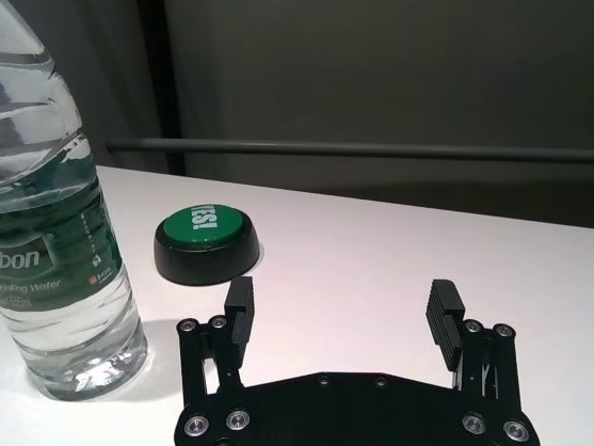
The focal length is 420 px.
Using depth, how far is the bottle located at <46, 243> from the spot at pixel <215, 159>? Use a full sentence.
In the real scene, the bottle located at <46, 243> and the spot at pixel <215, 159> are separated by 34.9 in, point to point.
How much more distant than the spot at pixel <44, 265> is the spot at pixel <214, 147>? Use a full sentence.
Measured from the camera, the spot at pixel <214, 147> sits behind the spot at pixel <44, 265> by 24.2 in.
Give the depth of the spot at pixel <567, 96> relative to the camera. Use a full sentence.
The spot at pixel <567, 96> sits 33.1 in from the camera.
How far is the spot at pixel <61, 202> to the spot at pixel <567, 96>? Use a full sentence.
The distance of the spot at pixel <61, 202> from the spot at pixel <567, 96> is about 37.9 in.
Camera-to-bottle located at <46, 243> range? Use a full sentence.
The bottle located at <46, 243> has a depth from the camera of 7.4 in.
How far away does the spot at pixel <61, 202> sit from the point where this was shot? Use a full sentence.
The spot at pixel <61, 202> has a depth from the camera of 7.2 in.
